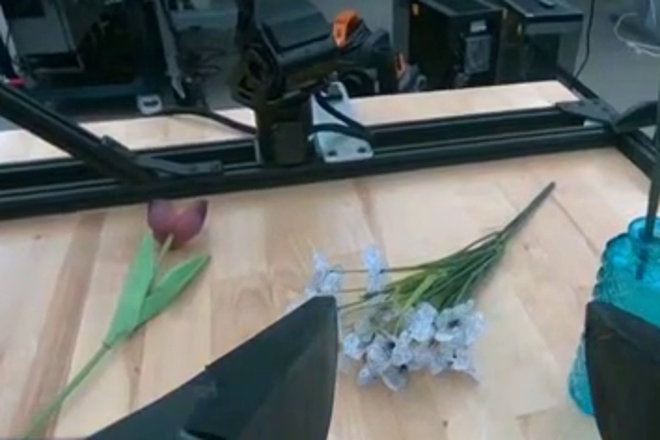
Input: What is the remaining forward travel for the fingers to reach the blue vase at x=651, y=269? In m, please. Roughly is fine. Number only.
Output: 0.20
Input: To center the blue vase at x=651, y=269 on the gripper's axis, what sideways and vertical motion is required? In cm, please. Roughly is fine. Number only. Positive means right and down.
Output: [12, 9]
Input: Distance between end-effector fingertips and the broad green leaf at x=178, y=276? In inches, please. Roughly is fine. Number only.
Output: 16
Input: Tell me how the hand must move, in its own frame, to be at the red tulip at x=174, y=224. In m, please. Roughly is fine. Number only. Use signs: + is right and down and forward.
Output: [-0.21, 0.13, 0.37]
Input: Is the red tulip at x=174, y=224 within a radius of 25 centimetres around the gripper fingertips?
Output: no
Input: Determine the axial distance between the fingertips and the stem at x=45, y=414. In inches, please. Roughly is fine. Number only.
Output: 8
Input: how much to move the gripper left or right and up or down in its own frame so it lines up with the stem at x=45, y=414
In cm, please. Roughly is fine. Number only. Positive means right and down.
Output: [-24, 19]
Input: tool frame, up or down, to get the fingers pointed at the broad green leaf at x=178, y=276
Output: down
